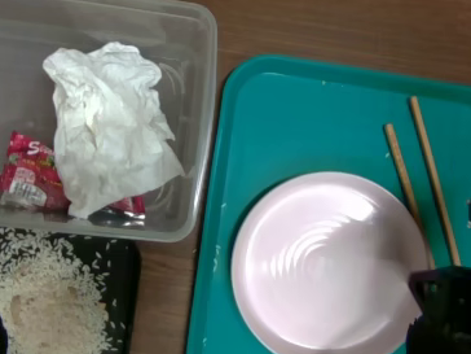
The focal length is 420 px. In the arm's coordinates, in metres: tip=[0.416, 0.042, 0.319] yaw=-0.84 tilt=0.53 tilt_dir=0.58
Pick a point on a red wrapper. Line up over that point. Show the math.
Red wrapper: at (30, 187)
Spot straight below the gripper: (178, 239)
Error right in the image ≈ -0.134 m
Error up in the image ≈ 0.047 m
Image right, in the arm's axes = (cos(yaw), sin(yaw)) = (cos(-0.84), sin(-0.84)) = (0.667, -0.745)
Image up, in the arm's axes = (-sin(yaw), cos(yaw)) = (0.745, 0.667)
Move = error right · image right + error up · image up = -0.134 · (0.667, -0.745) + 0.047 · (0.745, 0.667) = (-0.054, 0.131) m
Target = tip + move = (0.416, 0.042) + (-0.054, 0.131) = (0.362, 0.173) m
Distance to move = √((-0.054)² + 0.131²) = 0.142 m
Lined up already (within 0.02 m)? 0.142 ≥ 0.02, so no
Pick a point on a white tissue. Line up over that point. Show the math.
White tissue: at (117, 161)
Spot straight below the gripper: (178, 239)
Error right in the image ≈ -0.056 m
Error up in the image ≈ 0.071 m
Image right, in the arm's axes = (cos(yaw), sin(yaw)) = (cos(-0.84), sin(-0.84)) = (0.667, -0.745)
Image up, in the arm's axes = (-sin(yaw), cos(yaw)) = (0.745, 0.667)
Move = error right · image right + error up · image up = -0.056 · (0.667, -0.745) + 0.071 · (0.745, 0.667) = (0.016, 0.089) m
Target = tip + move = (0.416, 0.042) + (0.016, 0.089) = (0.432, 0.131) m
Distance to move = √(0.016² + 0.089²) = 0.090 m
Lined up already (within 0.02 m)? 0.090 ≥ 0.02, so no
